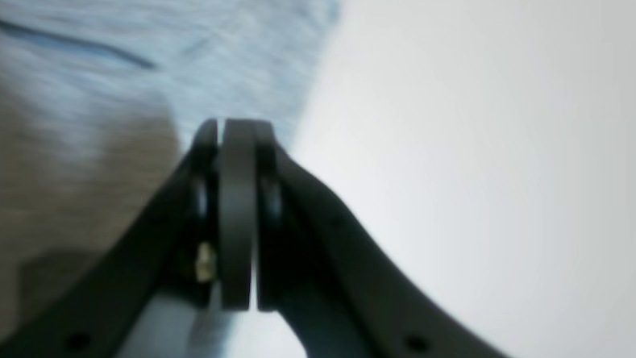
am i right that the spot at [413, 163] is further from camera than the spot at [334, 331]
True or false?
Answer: True.
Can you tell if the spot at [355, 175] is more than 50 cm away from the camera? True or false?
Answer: False.
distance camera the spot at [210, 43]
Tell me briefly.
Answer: About 19.8 cm from the camera.
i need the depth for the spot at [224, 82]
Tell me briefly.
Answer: It's roughly 20.0 cm from the lens.
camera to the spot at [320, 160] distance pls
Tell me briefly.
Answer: The spot at [320, 160] sits about 21.0 cm away.
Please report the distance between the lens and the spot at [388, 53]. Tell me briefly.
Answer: Roughly 22.3 cm from the viewpoint.
